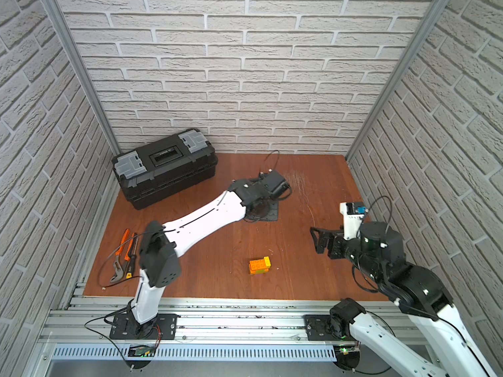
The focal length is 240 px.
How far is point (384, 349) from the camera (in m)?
0.563
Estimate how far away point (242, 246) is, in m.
0.936
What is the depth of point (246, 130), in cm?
114.8
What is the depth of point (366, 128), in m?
1.089
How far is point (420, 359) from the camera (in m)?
0.526
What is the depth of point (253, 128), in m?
1.143
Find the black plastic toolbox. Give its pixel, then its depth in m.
(185, 161), 0.980 m
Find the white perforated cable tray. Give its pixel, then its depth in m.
(307, 352), 0.721 m
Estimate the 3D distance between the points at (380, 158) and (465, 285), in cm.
52.9
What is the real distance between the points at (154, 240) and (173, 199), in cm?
56.2
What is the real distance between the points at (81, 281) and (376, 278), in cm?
91.8
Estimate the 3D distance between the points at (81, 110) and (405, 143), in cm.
123.4
